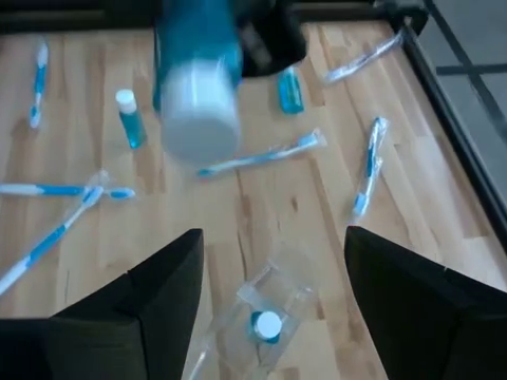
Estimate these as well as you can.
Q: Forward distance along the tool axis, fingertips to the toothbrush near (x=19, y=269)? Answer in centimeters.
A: 24.3 cm
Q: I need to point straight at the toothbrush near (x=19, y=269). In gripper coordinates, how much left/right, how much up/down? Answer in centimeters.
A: left 27.8 cm; down 17.5 cm
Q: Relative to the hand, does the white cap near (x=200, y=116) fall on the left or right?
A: left
